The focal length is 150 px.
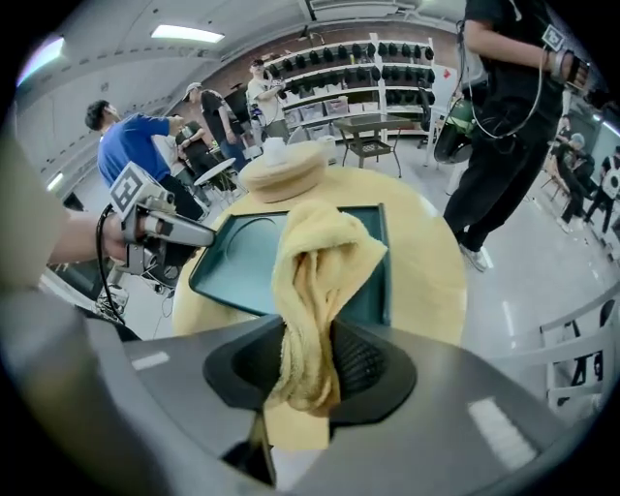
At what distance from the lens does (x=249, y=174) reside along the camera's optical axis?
315mm

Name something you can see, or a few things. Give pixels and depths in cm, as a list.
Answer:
- yellow cloth (320, 262): 9.8 cm

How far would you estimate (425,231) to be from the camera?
210 millimetres

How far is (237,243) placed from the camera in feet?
0.657

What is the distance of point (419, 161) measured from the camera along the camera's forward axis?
1.691 metres

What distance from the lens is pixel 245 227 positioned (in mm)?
218

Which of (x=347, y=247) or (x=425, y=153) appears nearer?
(x=347, y=247)

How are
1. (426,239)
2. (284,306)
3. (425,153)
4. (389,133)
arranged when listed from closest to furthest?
(284,306), (426,239), (425,153), (389,133)

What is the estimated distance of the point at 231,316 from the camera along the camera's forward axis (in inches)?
8.27

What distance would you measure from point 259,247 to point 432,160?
2.678 metres

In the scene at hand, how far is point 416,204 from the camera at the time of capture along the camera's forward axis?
0.819 feet

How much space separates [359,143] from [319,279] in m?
1.544

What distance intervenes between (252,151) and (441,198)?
4.187 m

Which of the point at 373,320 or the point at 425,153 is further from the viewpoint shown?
the point at 425,153

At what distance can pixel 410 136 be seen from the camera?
2373mm

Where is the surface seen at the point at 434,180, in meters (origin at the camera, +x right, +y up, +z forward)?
(1.469, 0.733, 1.370)

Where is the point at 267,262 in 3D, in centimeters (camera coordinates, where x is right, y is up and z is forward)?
(-5.3, -2.4, 16.8)

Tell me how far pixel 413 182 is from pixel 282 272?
1932 millimetres
